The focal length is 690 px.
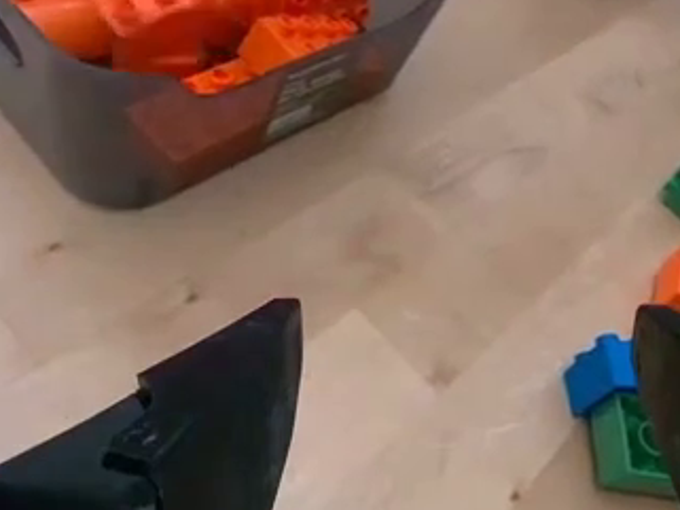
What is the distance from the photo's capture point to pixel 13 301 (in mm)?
243

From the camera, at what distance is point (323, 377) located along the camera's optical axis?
0.845ft

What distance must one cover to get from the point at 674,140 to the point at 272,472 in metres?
0.382

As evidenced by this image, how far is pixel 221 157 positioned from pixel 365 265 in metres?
0.073

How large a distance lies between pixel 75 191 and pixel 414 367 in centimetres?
14.5

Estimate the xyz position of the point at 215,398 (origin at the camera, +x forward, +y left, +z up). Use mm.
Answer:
(75, 13, -15)

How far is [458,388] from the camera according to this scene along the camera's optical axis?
0.269 m

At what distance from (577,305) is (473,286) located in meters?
0.052

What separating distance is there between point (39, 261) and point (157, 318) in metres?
0.046

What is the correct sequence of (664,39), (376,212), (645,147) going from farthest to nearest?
(664,39), (645,147), (376,212)

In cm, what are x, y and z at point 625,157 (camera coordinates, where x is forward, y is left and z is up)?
(37.4, -16.2, 5.5)

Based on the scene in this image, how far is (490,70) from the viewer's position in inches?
15.06

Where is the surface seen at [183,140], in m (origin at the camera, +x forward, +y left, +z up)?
(0.249, 0.055, 0.041)

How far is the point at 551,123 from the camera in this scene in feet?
1.223

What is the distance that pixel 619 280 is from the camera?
0.323 meters

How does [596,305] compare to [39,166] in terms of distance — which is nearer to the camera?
[39,166]

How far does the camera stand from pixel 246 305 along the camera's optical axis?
0.869 feet

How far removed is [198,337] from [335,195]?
0.294 feet

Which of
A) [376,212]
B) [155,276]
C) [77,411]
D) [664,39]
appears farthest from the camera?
[664,39]

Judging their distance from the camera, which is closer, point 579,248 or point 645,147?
point 579,248

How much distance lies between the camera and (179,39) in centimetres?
29.3

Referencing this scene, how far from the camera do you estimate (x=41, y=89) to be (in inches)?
8.75

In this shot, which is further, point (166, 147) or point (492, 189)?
point (492, 189)
